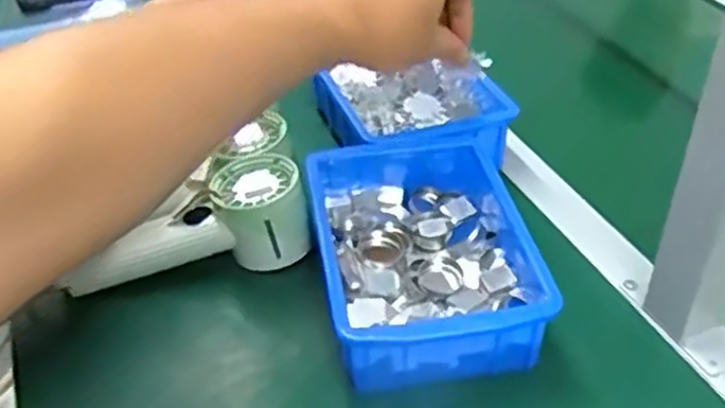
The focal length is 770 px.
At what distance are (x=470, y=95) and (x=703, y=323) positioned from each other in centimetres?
29.4

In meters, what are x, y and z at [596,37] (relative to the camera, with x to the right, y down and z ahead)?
(0.498, -0.351, 1.620)

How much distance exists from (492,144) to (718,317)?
0.236m

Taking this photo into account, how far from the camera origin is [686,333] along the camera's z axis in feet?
1.577

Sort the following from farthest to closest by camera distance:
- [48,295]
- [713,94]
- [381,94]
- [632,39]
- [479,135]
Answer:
[632,39]
[381,94]
[479,135]
[48,295]
[713,94]

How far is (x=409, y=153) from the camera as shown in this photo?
0.606 meters

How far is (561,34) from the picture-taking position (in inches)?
69.09

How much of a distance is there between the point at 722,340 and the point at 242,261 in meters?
0.338

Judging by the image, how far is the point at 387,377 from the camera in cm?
46.2

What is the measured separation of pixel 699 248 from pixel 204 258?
33.7cm

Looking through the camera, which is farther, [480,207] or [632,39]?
[632,39]

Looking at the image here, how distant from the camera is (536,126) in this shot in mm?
1759

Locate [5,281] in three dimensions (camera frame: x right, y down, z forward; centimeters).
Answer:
(-14.0, 3.1, 31.4)

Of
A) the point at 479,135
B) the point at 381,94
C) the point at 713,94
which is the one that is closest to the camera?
the point at 713,94

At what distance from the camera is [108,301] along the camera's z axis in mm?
544

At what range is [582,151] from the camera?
1.599m

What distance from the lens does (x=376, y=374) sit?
0.459 m

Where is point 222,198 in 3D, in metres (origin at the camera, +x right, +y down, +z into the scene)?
(-0.099, -0.003, 0.558)

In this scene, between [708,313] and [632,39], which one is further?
[632,39]

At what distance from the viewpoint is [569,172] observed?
1615mm

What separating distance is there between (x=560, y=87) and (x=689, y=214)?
1325 millimetres

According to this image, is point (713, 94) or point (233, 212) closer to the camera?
point (713, 94)

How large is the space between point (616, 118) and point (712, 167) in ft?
3.894
